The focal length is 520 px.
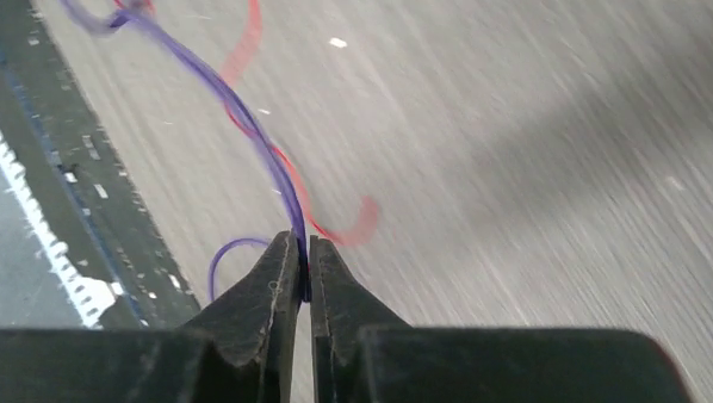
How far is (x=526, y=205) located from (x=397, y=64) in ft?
0.318

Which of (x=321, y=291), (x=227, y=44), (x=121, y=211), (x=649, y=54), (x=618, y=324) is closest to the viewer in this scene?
(x=321, y=291)

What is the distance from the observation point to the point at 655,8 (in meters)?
0.225

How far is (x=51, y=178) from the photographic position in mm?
394

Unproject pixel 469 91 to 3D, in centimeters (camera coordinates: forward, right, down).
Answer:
(26.1, 5.5, -5.5)

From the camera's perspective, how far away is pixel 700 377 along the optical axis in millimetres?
252

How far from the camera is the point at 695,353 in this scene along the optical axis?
25.1 cm

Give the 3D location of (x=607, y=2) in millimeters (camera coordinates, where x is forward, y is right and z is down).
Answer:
(230, 108, -86)

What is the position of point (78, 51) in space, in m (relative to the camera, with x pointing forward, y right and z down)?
(0.357, -0.204, -0.110)

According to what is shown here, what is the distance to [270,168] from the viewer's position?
31.6 cm

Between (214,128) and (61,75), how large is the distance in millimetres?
147

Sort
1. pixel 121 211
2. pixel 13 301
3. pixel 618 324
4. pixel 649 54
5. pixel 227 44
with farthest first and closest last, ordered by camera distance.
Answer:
pixel 13 301 → pixel 121 211 → pixel 227 44 → pixel 618 324 → pixel 649 54

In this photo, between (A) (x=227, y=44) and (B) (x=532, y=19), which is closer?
(B) (x=532, y=19)

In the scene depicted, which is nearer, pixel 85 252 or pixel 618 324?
pixel 618 324

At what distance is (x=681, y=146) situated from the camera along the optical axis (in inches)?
9.17

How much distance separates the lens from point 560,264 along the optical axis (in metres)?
0.264

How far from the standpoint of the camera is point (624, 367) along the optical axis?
0.115ft

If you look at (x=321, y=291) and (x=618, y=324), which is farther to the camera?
(x=618, y=324)

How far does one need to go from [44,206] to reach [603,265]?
40.5 centimetres

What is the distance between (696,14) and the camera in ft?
0.721

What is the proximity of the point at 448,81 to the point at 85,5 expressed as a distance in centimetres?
26.3

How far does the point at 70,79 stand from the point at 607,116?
1.160ft

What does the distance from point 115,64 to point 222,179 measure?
0.380 ft
